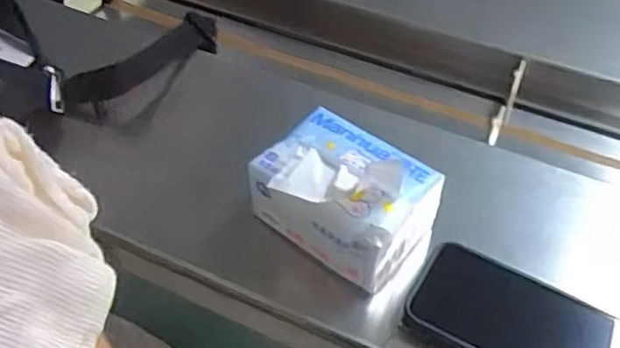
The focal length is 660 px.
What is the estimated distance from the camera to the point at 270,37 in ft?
2.527

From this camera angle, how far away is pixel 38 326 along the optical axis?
0.186 metres

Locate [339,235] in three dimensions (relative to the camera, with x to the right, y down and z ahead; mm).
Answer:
(21, 43, 461)

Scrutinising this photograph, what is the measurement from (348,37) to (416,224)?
35.0cm

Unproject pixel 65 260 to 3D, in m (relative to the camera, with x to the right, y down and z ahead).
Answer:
(-0.071, 0.025, 0.192)

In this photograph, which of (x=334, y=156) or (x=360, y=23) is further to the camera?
(x=360, y=23)

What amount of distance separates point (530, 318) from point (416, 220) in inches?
4.59

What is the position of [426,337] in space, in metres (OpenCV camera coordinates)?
(0.082, 0.114, 0.460)

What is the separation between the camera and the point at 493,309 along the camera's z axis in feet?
1.645

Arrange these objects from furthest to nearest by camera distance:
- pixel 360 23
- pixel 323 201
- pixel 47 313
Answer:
pixel 360 23 → pixel 323 201 → pixel 47 313

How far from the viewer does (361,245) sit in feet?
1.496

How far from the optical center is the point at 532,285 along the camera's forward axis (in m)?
0.488

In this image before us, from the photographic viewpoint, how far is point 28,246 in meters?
0.184

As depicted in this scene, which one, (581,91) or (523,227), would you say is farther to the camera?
(581,91)

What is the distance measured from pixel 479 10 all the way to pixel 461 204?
0.345 metres

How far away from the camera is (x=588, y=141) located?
66.9 centimetres

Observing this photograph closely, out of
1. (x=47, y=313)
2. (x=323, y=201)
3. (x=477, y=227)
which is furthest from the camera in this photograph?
(x=477, y=227)

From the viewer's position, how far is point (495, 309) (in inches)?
19.67

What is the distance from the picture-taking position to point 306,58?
2.463 feet

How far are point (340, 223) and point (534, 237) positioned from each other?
0.173 m

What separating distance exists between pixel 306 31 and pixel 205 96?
209 mm

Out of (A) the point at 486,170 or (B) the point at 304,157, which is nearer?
(B) the point at 304,157
